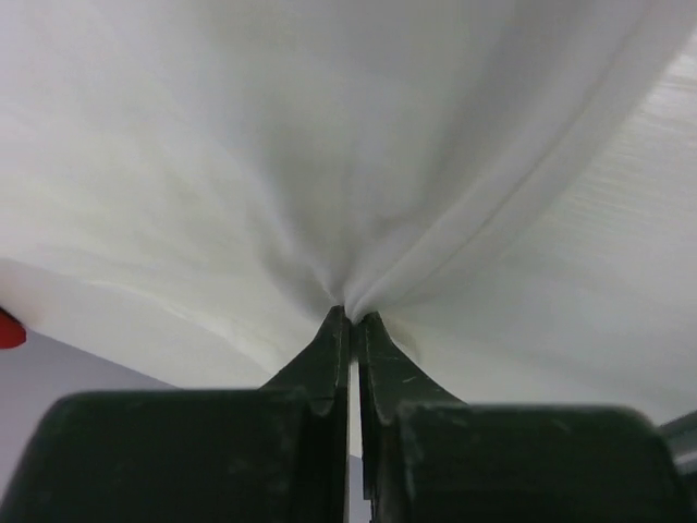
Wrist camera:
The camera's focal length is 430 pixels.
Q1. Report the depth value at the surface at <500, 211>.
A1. ~10.3 cm

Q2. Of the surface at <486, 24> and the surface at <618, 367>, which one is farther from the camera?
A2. the surface at <618, 367>

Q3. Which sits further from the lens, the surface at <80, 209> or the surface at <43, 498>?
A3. the surface at <80, 209>

